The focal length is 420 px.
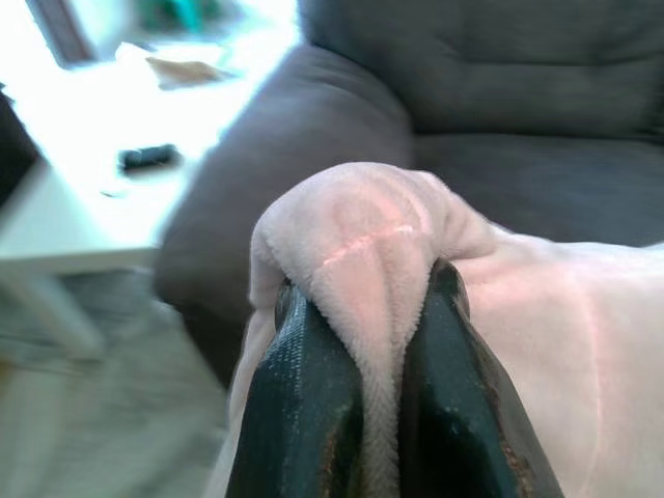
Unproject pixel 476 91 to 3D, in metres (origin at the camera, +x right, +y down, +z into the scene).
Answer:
(0.270, -0.301, 0.814)

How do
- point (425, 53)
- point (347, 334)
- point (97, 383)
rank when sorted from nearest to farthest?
1. point (347, 334)
2. point (425, 53)
3. point (97, 383)

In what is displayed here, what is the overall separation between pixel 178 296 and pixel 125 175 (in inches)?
24.89

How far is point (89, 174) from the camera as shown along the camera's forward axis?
2.991 ft

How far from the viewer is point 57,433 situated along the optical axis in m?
0.86

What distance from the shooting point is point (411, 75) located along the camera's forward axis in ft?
2.64

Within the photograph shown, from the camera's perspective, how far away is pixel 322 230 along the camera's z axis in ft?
0.23

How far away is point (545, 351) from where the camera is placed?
9.9cm

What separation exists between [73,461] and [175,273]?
70.0 centimetres

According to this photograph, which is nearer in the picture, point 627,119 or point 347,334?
point 347,334

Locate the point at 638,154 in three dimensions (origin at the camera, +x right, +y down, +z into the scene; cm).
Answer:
(57.9, -18.0, 80.8)

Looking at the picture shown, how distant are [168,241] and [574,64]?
805mm

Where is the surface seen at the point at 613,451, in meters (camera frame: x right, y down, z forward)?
(0.058, 0.043, 0.088)

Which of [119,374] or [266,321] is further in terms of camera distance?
[119,374]

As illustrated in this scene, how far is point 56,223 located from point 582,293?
0.94 meters

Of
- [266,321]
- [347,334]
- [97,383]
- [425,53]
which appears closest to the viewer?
[347,334]

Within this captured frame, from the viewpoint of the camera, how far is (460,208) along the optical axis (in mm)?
109

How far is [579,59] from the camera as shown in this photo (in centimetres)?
79.6

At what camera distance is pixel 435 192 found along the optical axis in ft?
0.33

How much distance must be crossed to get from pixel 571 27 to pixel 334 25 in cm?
43.6

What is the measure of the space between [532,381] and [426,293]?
0.145 feet

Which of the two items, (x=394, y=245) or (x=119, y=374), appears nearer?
(x=394, y=245)

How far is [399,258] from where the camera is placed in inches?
2.65
